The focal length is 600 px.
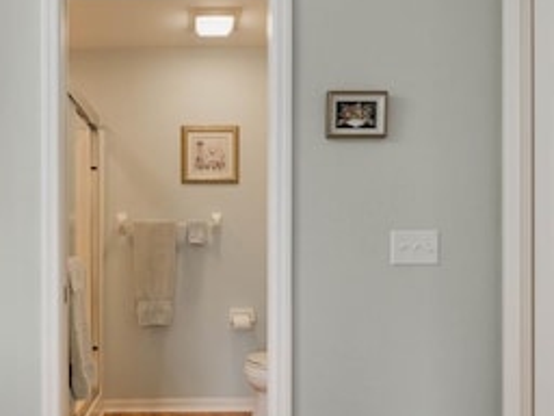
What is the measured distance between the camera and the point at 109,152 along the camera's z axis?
3.79 metres

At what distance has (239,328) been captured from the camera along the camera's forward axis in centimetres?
379

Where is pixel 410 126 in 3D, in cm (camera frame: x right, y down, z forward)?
(45, -28, 223)

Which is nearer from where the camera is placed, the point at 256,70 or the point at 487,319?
the point at 487,319

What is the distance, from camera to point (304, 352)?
2.12 m

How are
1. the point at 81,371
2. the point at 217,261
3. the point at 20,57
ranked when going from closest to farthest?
1. the point at 20,57
2. the point at 81,371
3. the point at 217,261

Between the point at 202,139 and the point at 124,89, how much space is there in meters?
0.60

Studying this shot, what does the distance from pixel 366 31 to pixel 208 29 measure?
1.47 metres

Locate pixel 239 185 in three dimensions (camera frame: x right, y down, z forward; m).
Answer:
(-0.27, -0.14, 3.92)

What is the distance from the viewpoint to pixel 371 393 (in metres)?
2.15

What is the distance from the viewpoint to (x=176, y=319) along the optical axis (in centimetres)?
379

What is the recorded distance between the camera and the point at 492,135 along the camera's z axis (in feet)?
7.43

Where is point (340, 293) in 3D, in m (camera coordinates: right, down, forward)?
(0.21, 0.31, 2.16)

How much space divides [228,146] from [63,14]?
1.91m

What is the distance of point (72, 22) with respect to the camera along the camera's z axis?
3401 mm

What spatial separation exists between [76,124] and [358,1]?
1.60 metres

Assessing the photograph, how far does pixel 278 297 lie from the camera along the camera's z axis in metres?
2.11

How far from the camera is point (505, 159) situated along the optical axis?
86.8 inches

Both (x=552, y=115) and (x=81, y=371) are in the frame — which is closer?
(x=552, y=115)

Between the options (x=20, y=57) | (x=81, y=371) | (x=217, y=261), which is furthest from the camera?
(x=217, y=261)

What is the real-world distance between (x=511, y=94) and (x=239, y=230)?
2.07 m

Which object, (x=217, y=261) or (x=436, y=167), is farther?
(x=217, y=261)

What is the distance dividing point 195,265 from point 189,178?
0.56 metres
